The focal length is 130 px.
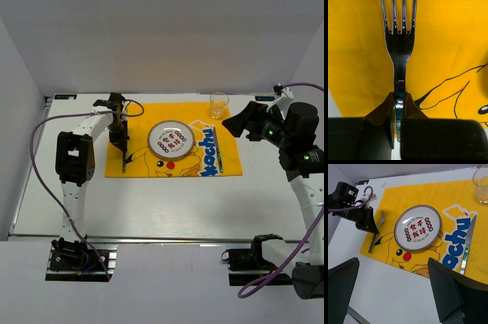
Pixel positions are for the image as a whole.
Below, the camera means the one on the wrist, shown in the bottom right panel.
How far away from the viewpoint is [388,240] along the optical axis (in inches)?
23.07

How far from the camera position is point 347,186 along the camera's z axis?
446 millimetres

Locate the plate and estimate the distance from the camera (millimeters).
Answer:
[417,227], 536 millimeters

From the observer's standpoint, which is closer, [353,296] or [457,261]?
[457,261]

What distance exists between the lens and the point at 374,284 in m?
0.54

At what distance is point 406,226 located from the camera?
56.2 centimetres

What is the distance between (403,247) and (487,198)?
0.33 m

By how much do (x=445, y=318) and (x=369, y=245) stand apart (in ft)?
1.90

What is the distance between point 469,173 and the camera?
0.52 meters

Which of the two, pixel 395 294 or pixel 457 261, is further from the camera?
pixel 395 294

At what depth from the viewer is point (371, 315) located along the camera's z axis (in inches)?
19.76

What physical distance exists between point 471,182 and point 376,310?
60.9cm

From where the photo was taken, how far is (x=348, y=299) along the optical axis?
0.382 feet

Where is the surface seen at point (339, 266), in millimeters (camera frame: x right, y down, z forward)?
(-57, 19, 104)

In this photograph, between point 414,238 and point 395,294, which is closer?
point 395,294

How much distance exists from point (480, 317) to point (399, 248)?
1.597 feet

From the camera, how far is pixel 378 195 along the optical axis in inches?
28.61

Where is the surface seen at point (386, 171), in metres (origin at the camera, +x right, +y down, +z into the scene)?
(-0.118, -0.401, 0.716)
